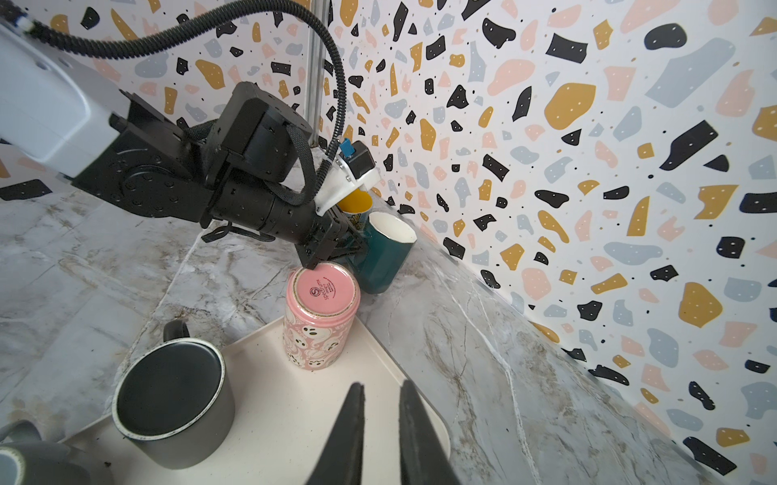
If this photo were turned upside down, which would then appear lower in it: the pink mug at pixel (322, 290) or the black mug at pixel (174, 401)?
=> the pink mug
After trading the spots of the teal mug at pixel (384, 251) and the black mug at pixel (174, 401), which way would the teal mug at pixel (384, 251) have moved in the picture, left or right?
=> left
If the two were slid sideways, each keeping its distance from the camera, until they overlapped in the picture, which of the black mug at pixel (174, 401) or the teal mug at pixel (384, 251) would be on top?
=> the black mug
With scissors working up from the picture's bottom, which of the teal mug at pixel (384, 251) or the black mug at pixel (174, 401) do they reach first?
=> the black mug
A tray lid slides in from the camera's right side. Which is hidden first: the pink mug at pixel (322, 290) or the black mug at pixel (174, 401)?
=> the pink mug
